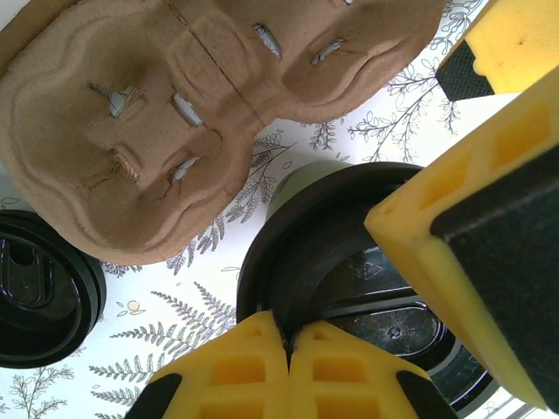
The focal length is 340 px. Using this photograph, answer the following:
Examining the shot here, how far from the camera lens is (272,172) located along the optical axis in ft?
0.665

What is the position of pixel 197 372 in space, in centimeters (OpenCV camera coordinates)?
(-1.6, 3.1, 6.5)

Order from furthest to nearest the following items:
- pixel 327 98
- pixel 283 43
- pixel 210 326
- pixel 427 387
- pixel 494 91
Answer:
1. pixel 210 326
2. pixel 283 43
3. pixel 327 98
4. pixel 494 91
5. pixel 427 387

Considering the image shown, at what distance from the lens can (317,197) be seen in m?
0.089

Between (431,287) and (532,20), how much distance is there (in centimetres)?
11.1

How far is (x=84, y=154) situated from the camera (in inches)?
7.10

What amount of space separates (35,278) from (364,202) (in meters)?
0.197

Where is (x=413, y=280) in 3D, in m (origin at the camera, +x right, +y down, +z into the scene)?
(0.024, 0.013, 0.063)

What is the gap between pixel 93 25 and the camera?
5.58 inches

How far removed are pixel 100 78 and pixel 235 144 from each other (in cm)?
7.4

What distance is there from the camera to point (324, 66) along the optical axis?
6.84 inches

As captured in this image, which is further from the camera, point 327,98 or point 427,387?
point 327,98

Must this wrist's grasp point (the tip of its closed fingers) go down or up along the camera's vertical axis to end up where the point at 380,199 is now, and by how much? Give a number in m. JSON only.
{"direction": "up", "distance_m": 0.037}

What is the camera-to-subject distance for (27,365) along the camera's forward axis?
19.1 cm

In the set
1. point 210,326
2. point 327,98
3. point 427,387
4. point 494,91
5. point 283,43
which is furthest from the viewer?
point 210,326

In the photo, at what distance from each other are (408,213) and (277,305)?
0.151 ft

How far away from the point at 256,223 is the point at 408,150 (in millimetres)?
101

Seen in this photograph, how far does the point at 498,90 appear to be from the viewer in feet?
0.417

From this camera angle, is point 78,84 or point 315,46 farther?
point 315,46

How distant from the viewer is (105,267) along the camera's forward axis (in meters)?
0.212

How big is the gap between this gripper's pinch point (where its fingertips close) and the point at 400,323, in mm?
32

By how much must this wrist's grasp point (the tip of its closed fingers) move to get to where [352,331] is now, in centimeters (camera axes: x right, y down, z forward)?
(1.8, -0.1, 0.1)

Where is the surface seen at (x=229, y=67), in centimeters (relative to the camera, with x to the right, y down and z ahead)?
(-2.3, -6.2, 14.6)

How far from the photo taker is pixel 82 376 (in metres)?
0.229

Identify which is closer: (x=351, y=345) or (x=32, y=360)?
(x=351, y=345)

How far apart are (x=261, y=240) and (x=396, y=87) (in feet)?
0.483

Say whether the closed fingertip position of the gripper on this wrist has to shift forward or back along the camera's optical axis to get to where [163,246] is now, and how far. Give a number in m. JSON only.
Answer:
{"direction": "forward", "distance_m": 0.071}
